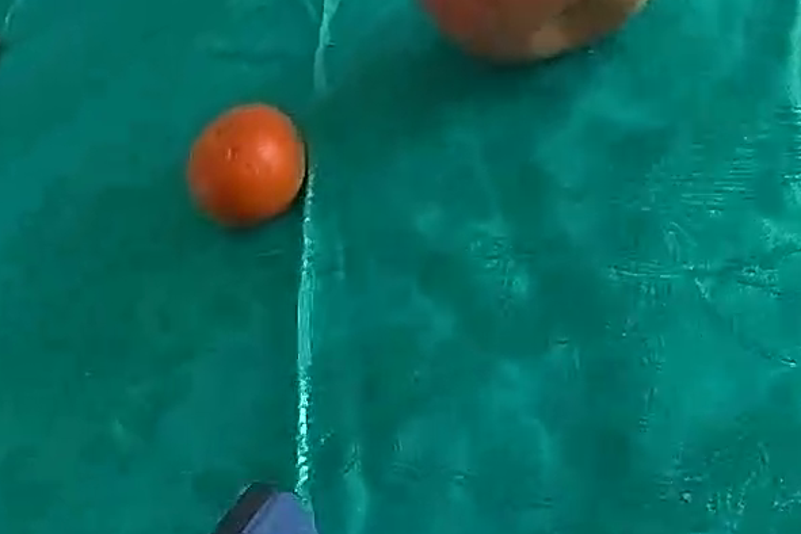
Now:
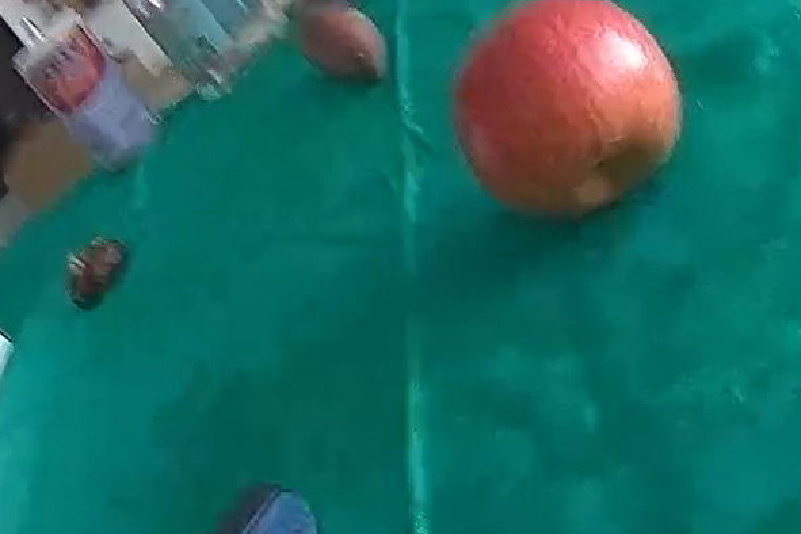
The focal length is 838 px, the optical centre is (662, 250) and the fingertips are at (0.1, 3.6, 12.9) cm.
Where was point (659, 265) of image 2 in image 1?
[619, 128]
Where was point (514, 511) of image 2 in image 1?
[422, 386]
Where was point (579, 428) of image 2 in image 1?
[508, 298]
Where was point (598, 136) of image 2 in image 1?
out of view
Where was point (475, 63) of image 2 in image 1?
out of view
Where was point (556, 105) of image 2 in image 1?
out of view
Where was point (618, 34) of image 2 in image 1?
out of view
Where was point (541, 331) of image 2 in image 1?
[472, 181]
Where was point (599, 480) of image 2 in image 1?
[528, 361]
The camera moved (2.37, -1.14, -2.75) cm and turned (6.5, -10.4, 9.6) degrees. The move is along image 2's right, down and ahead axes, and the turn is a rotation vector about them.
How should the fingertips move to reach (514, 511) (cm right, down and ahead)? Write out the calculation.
In image 1: (422, 386)
Lens distortion: small
With the camera's turn undone = (422, 386) rotated by (-6.5, 10.4, -9.6) degrees = (609, 505)
Parallax in x = 609 − 514 = 95 px
Pixels from centre = 609 − 662 = -53 px
Depth = (focal length × move right − pixels from centre × move ahead) / parallax = (838 × 2.37 − (-53) × (-2.75)) / 95 = (1986.06 − 145.75) / 95 = 1840.31 / 95 = 19.4 cm
Right of the camera ≈ -3.6 cm
Down from the camera ≈ 6.3 cm
Offset = (right, down, depth) − fingertips = (-3.6, 6.3, 19.4) − (0.1, 3.6, 12.9) = (-3.7, 2.7, 6.5) cm
Between the fingers? no
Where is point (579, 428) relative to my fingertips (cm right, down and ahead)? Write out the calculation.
In image 1: (508, 298)
Lens distortion: small
With the camera's turn undone = (508, 298) rotated by (-6.5, 10.4, -9.6) degrees = (678, 405)
Parallax in x = 678 − 579 = 99 px
Pixels from centre = 678 − 662 = 16 px
Depth = (focal length × move right − pixels from centre × move ahead) / parallax = (838 × 2.37 − 16 × (-2.75)) / 99 = (1986.06 − (-44)) / 99 = 2030.06 / 99 = 20.5 cm
Right of the camera ≈ -2.1 cm
Down from the camera ≈ 4.5 cm
Offset = (right, down, depth) − fingertips = (-2.1, 4.5, 20.5) − (0.1, 3.6, 12.9) = (-2.2, 0.9, 7.6) cm
Between the fingers? no
